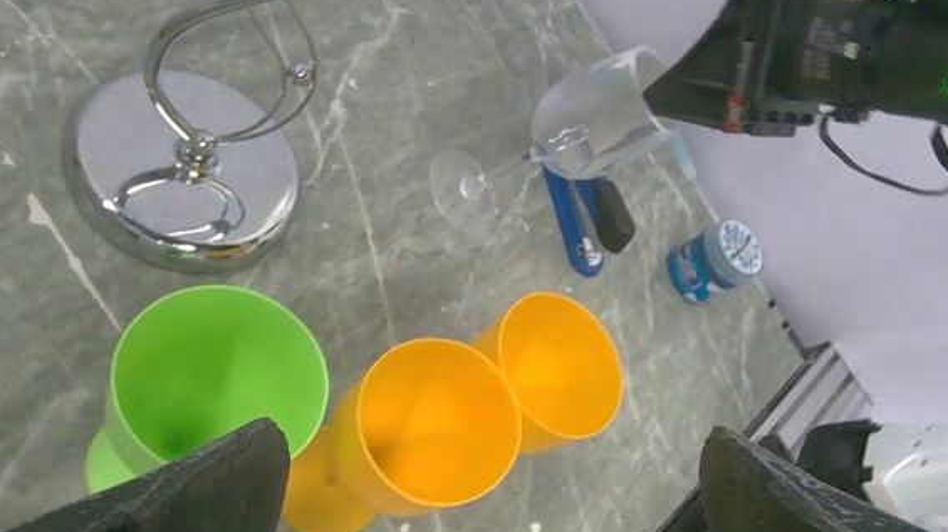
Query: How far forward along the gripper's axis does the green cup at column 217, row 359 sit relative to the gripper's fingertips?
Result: That'd be 12.4 cm.
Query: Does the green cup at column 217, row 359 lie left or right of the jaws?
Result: Left, I think.
